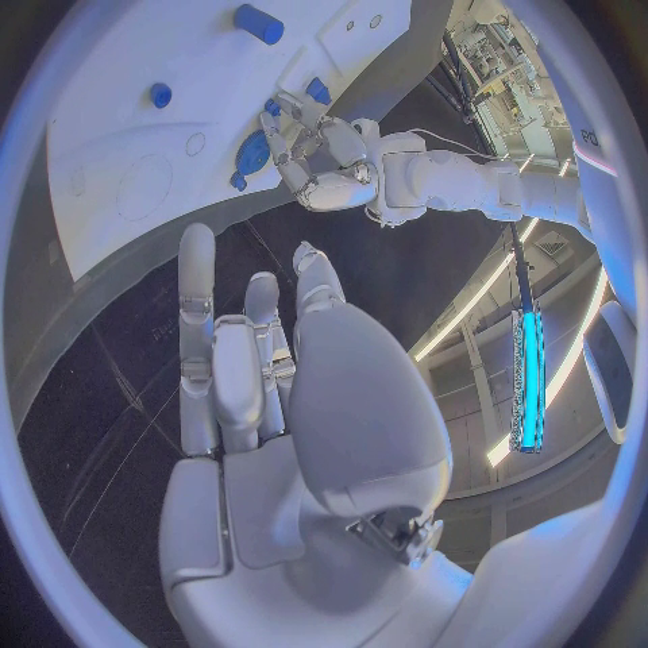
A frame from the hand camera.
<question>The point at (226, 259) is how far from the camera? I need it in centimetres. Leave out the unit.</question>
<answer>71.1</answer>
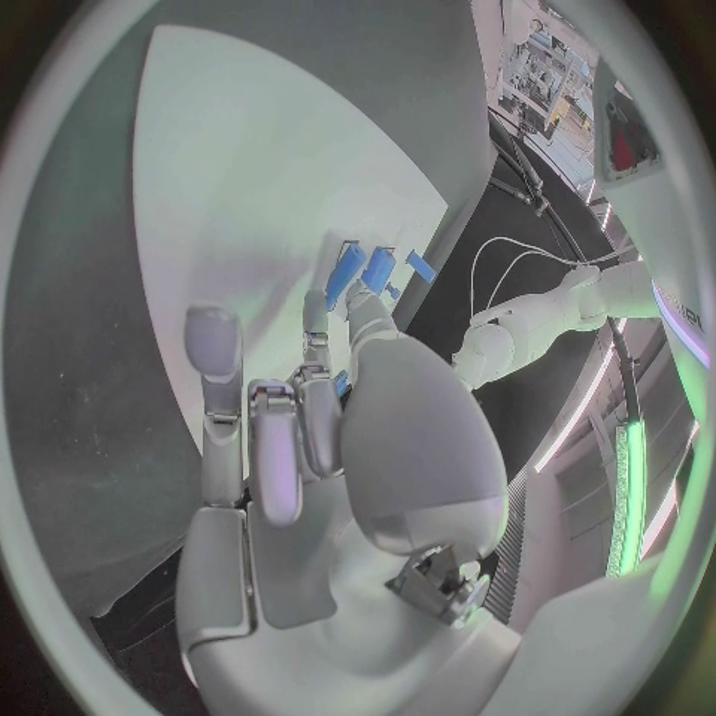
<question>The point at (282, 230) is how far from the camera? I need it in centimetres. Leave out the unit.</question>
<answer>9.5</answer>
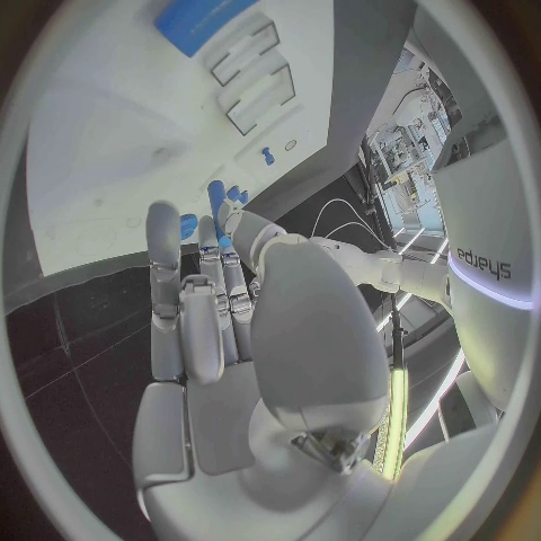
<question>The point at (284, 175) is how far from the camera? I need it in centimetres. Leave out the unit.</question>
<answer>33.4</answer>
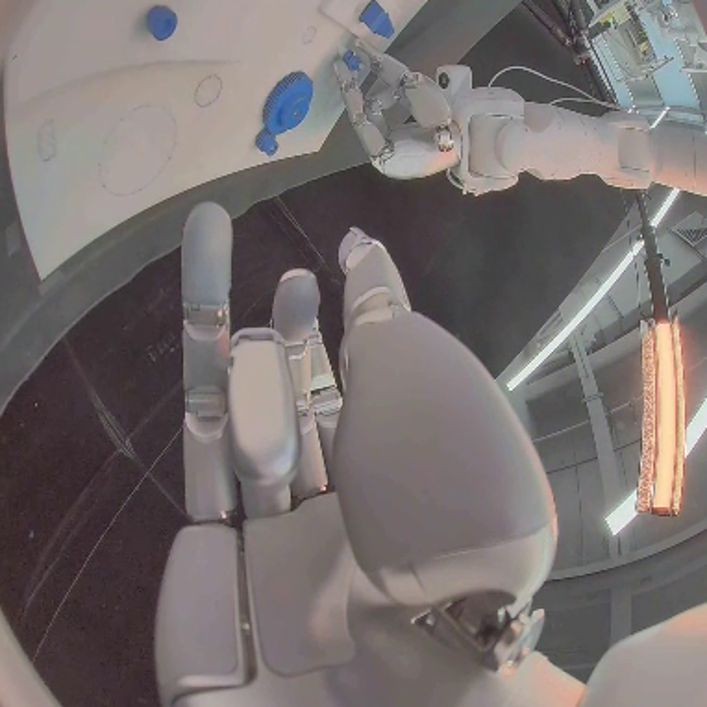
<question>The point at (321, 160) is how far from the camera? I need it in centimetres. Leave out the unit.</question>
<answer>42.5</answer>
